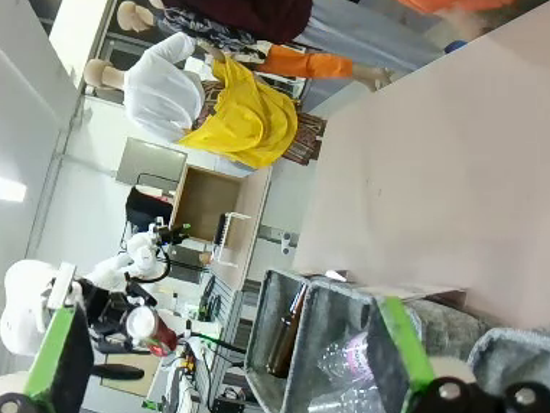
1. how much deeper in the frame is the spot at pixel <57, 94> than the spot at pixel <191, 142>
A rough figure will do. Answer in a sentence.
Relative to the spot at pixel <191, 142>, the spot at pixel <57, 94> is further back by 2.0 metres.
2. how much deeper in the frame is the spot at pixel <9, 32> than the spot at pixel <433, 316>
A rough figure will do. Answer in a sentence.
Relative to the spot at pixel <433, 316>, the spot at pixel <9, 32> is further back by 2.8 metres.
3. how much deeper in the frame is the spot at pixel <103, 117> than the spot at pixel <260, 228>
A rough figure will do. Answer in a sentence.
Relative to the spot at pixel <260, 228>, the spot at pixel <103, 117> is further back by 2.2 metres.
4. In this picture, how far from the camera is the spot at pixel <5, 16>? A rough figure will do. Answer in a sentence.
The depth at the spot at pixel <5, 16> is 3.1 metres.
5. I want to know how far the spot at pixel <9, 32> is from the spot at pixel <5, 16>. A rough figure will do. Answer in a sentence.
distance from the spot at pixel <9, 32> to the spot at pixel <5, 16> is roughly 0.2 metres
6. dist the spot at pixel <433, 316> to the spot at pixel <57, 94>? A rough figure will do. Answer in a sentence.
Between the spot at pixel <433, 316> and the spot at pixel <57, 94>, the distance is 4.8 metres.
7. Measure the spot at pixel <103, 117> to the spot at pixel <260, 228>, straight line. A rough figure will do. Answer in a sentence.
The estimated distance from the spot at pixel <260, 228> to the spot at pixel <103, 117> is 2.9 metres.
